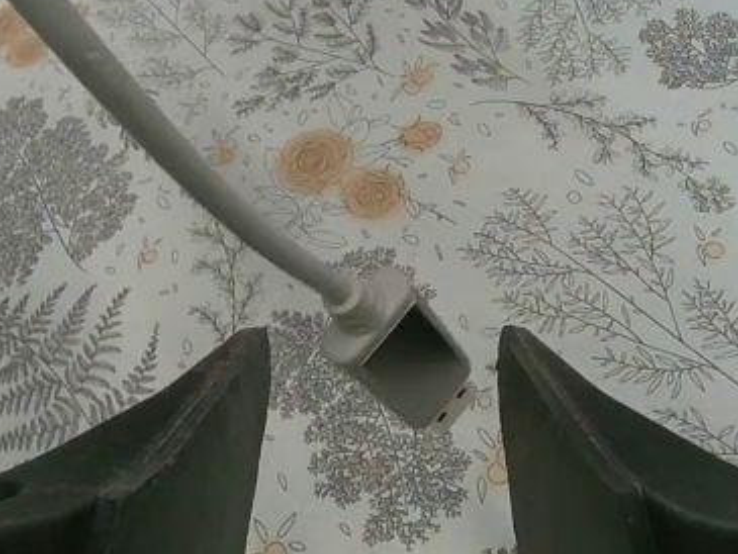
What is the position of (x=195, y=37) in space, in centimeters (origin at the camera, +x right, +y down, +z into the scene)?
(-10.4, -14.4, 47.3)

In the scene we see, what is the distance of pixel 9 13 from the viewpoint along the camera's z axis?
541 millimetres

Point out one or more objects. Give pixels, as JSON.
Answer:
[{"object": "cord", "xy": [45, 15]}]

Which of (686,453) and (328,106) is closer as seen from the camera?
(686,453)

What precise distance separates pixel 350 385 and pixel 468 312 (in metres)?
0.057

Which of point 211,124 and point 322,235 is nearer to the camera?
point 322,235

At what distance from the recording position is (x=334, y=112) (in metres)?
0.411

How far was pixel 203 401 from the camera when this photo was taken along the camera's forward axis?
10.5cm

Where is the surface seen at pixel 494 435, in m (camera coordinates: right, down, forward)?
(0.048, 0.060, 0.305)

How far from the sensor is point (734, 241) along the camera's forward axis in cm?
31.6

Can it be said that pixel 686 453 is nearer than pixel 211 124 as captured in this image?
Yes

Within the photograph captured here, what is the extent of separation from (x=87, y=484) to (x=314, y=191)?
0.317m

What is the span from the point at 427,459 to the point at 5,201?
0.288 metres

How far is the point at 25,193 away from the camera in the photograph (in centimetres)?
44.4

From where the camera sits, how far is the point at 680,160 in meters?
0.341

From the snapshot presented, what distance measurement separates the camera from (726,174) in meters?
0.332

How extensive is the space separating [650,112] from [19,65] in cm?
38.7

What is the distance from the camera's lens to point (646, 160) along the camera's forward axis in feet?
1.135
